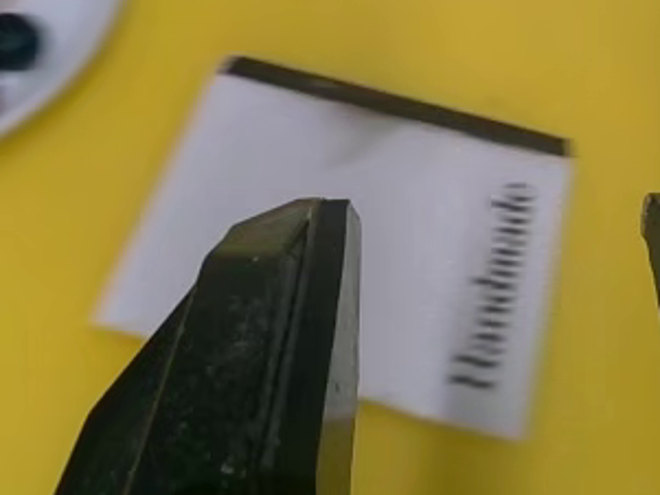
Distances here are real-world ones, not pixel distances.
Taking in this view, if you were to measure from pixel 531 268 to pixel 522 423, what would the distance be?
3.4cm

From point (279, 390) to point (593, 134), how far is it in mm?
163

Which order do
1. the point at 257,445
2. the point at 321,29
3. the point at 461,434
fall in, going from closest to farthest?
1. the point at 257,445
2. the point at 461,434
3. the point at 321,29

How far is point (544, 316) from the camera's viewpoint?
185mm

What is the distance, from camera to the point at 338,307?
0.07 meters

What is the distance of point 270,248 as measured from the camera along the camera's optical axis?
0.258 feet

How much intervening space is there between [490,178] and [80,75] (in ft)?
0.33

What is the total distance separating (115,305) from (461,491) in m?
0.08

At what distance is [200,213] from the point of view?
0.20 metres

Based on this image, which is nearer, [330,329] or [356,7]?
[330,329]

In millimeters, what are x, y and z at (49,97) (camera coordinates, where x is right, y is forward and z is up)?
(-61, 195, 33)

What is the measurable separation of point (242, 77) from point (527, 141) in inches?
2.77

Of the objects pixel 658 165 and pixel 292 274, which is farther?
pixel 658 165

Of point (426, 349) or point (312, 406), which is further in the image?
point (426, 349)

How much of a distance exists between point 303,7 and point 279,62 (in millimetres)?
19

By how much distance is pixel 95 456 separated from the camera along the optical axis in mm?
67

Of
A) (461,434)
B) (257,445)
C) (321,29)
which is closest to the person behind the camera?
(257,445)

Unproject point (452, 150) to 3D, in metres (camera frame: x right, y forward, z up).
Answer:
(0.029, 0.202, 0.023)

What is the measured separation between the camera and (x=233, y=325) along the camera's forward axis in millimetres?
70

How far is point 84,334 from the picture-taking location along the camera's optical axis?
0.19 m

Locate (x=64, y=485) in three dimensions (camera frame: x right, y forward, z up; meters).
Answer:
(-0.019, 0.065, -0.017)

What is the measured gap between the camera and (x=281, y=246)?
7.9 cm

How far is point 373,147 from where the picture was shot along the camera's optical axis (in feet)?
0.66
